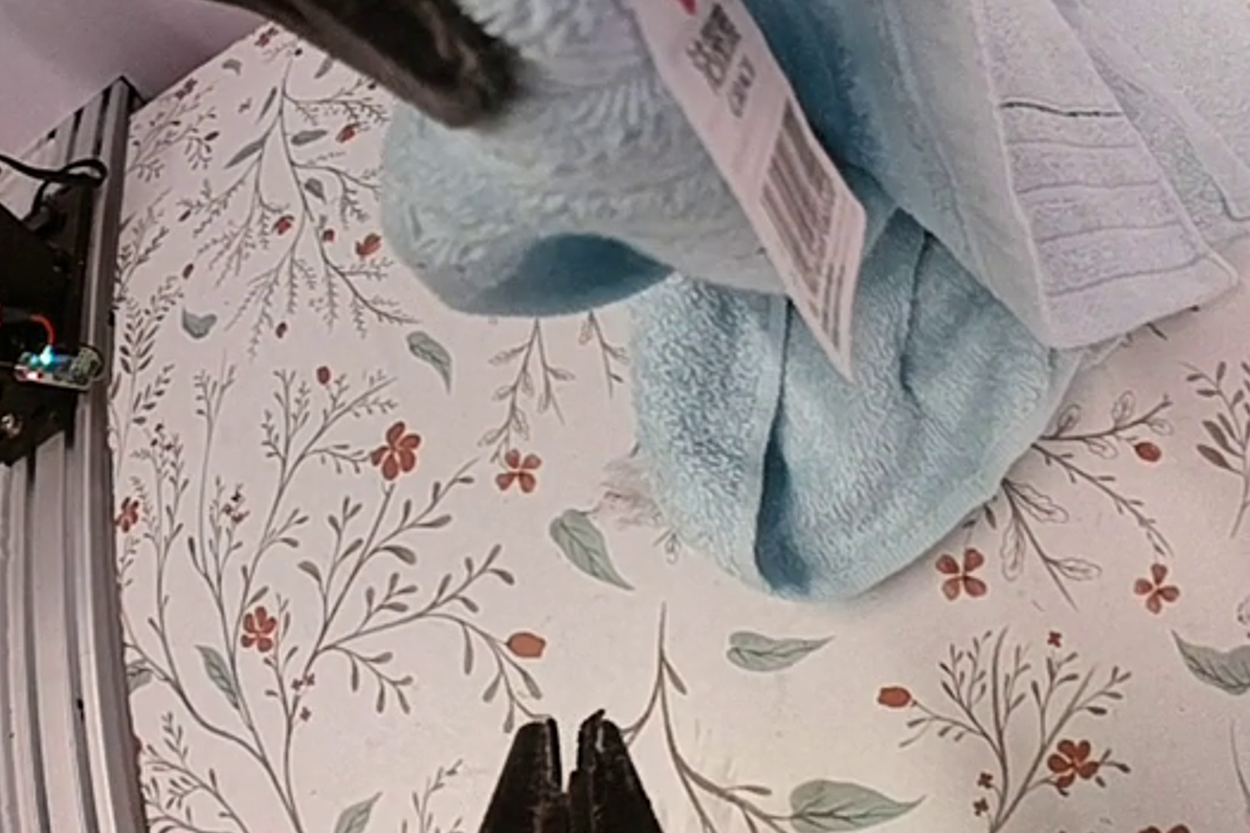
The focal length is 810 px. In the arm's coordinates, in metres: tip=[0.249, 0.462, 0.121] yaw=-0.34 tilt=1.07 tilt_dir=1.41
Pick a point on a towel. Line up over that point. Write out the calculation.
Towel: at (1048, 103)
Going straight down, the gripper lands at: (710, 783)
Offset right in the image ≈ 0.143 m
Offset up in the image ≈ 0.180 m
Image right, in the arm's axes = (cos(yaw), sin(yaw)) = (cos(-0.34), sin(-0.34)) = (0.943, -0.333)
Image up, in the arm's axes = (-sin(yaw), cos(yaw)) = (0.333, 0.943)
Move = offset right × image right + offset up × image up = 0.143 × (0.943, -0.333) + 0.180 × (0.333, 0.943) = (0.195, 0.122) m
Target = tip + move = (0.249, 0.462) + (0.195, 0.122) = (0.444, 0.584) m
Distance to move = √(0.195² + 0.122²) = 0.230 m
Lined up before moving (within 0.02 m)? 0.230 ≥ 0.02, so no
